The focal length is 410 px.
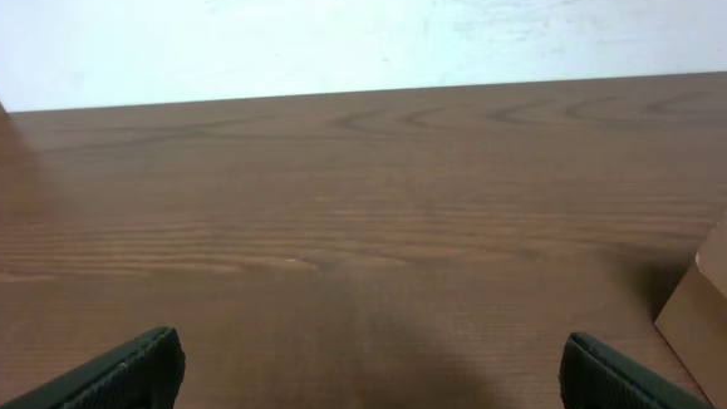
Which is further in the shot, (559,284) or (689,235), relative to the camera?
(689,235)

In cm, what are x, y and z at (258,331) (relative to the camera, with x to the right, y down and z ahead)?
(-7.4, 9.0, 28.7)

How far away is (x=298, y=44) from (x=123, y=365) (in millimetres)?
546

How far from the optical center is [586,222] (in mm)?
351

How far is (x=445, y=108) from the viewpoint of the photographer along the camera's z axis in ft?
1.773

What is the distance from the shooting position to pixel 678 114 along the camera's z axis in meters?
0.489

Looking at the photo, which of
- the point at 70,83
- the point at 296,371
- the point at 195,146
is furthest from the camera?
the point at 70,83

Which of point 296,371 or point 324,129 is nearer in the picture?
point 296,371

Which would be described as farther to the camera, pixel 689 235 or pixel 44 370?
pixel 689 235

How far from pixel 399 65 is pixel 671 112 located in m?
0.349

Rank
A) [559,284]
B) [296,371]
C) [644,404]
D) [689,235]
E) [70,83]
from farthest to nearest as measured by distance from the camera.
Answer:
1. [70,83]
2. [689,235]
3. [559,284]
4. [296,371]
5. [644,404]

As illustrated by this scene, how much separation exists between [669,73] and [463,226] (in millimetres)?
476

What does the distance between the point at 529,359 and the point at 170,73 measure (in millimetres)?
579

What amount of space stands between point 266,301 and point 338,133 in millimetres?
257

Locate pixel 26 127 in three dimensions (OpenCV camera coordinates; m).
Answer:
(-0.484, -0.111, 0.587)

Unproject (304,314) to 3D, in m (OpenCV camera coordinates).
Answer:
(-0.043, 0.080, 0.296)

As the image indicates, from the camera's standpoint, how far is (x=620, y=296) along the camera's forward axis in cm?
28.8

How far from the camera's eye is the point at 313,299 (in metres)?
0.307

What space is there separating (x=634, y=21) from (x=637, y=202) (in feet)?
1.060

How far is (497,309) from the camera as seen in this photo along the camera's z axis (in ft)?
0.945

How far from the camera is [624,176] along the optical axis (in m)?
0.399

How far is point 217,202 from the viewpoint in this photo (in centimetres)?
41.0

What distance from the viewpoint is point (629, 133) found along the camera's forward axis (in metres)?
0.462
